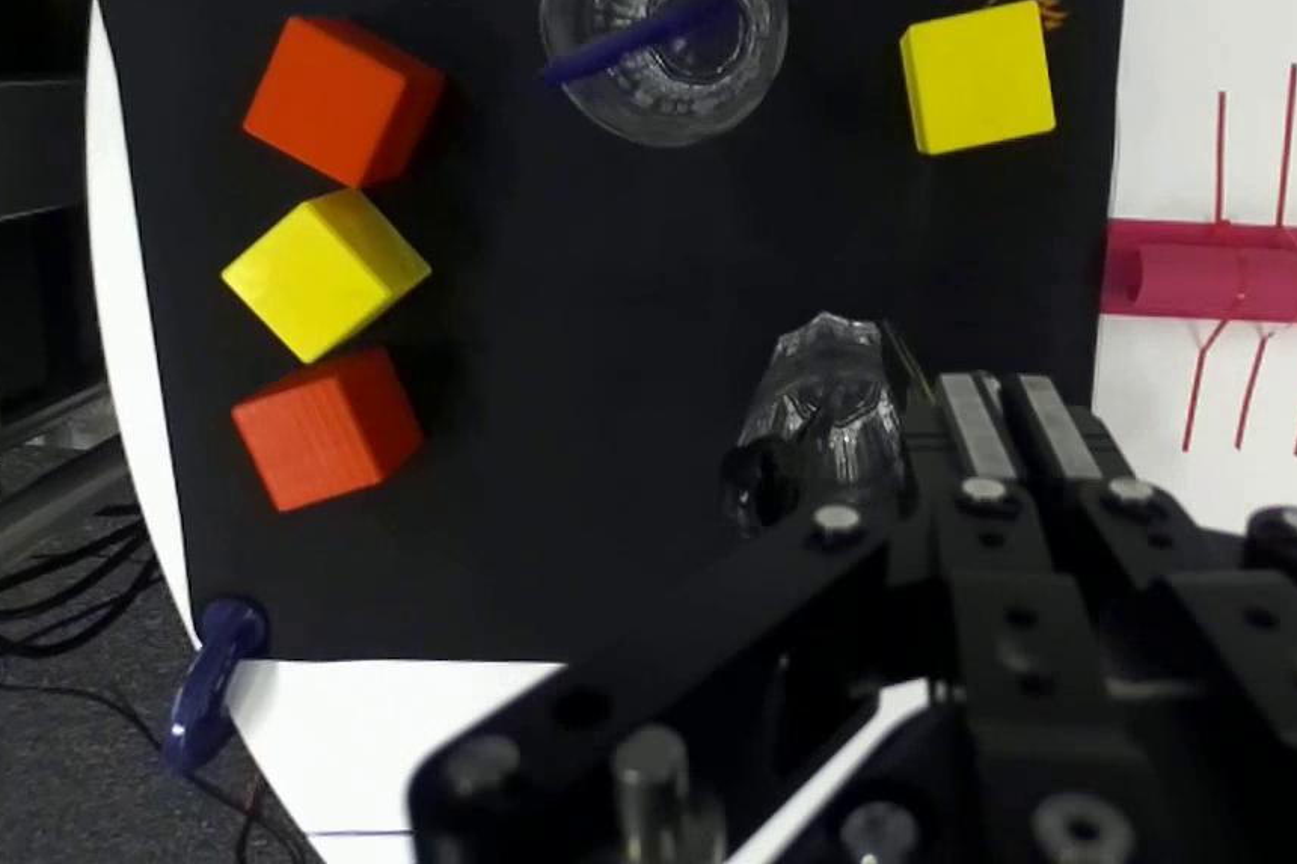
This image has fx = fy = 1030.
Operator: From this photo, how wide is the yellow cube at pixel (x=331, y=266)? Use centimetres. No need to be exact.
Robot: 6 centimetres
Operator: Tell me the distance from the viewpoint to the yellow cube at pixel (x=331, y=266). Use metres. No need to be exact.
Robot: 0.41 metres
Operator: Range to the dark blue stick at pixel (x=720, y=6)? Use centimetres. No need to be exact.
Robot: 41 centimetres
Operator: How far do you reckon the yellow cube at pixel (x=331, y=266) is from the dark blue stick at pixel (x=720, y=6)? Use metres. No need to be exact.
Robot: 0.19 metres
